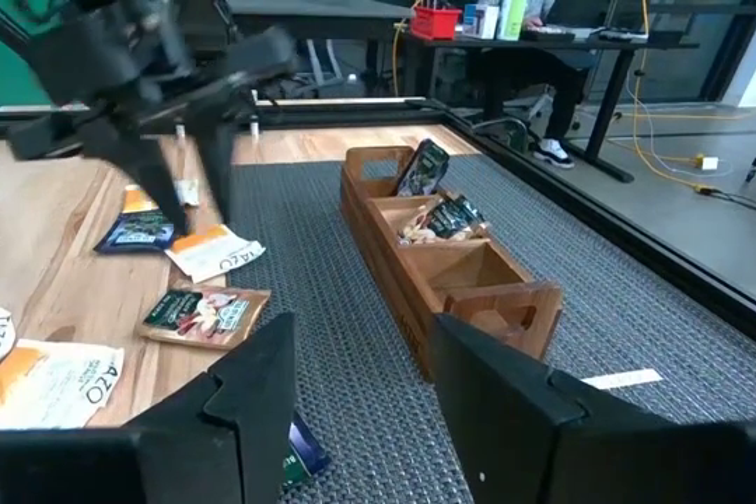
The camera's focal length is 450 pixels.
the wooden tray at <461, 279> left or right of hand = right
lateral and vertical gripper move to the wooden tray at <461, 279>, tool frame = right: 9.1 centimetres, down: 8.2 centimetres
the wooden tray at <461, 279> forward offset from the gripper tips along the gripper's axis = 21.7 centimetres
